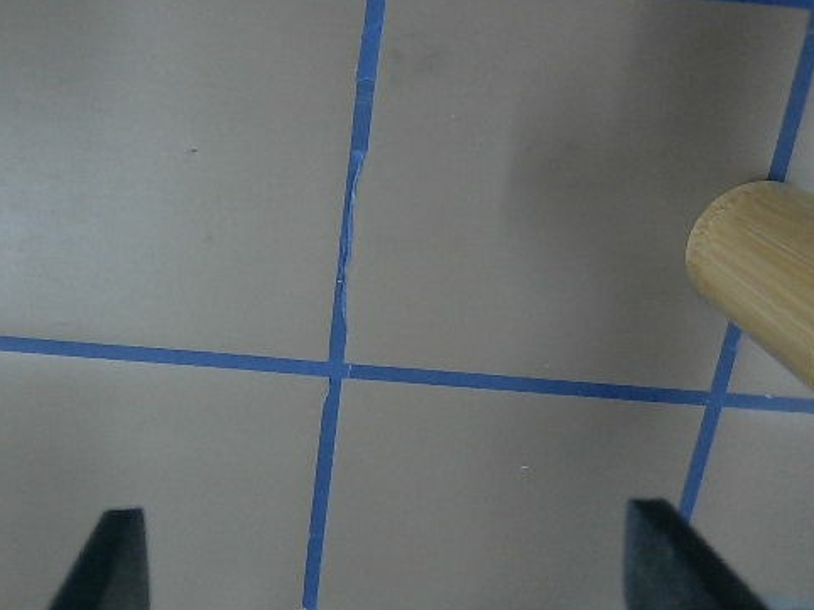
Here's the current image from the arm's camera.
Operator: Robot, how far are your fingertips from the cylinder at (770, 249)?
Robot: about 31.6 cm
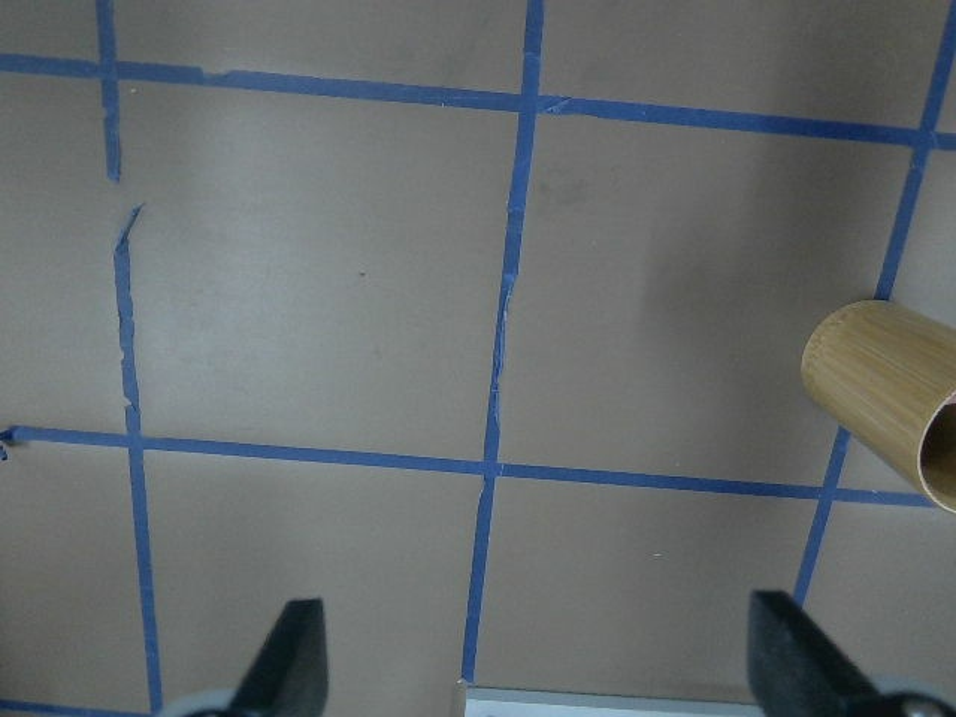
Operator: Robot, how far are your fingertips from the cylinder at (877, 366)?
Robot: about 31.0 cm
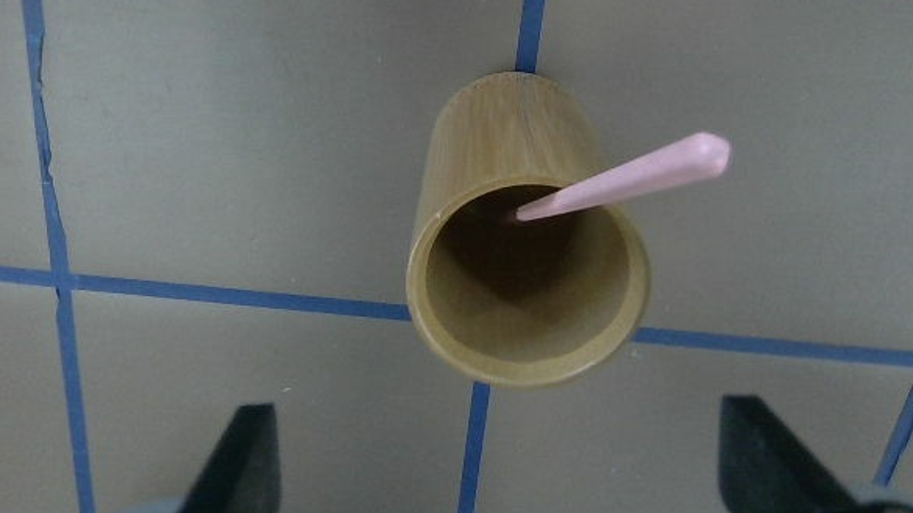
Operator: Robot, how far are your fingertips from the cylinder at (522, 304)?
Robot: about 13.6 cm
